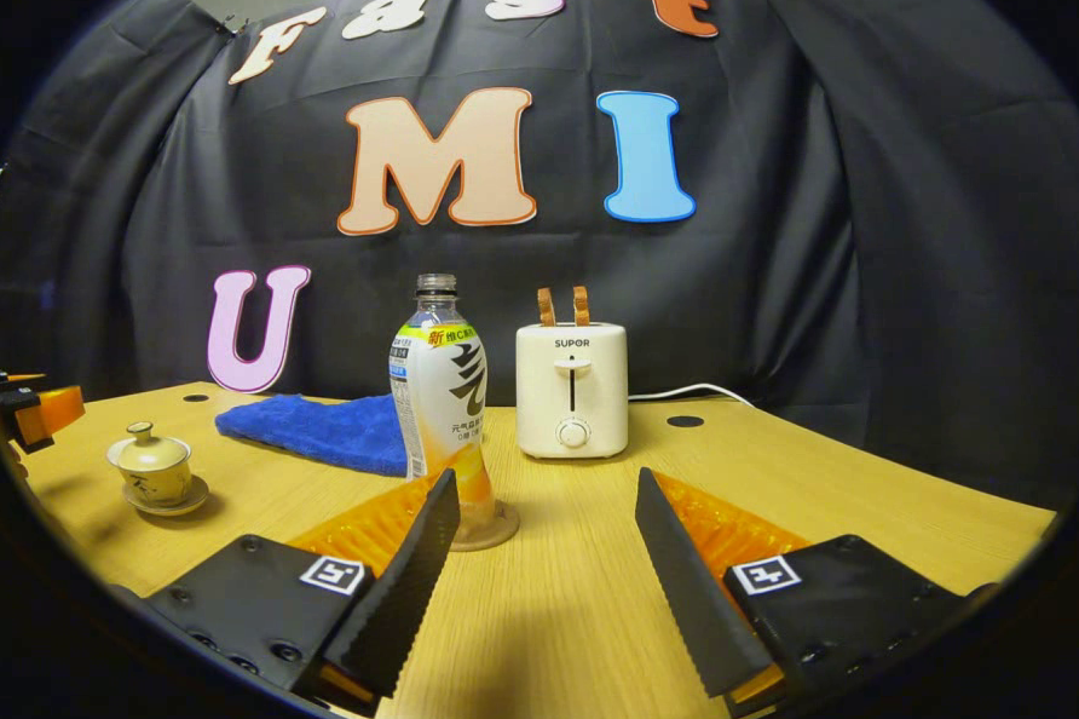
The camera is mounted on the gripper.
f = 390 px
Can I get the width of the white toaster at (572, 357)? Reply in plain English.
Maybe 5 inches.

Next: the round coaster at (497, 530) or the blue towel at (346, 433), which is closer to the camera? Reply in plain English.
Pretty sure it's the round coaster.

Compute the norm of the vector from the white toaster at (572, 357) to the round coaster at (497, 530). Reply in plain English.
It's about 8 inches.

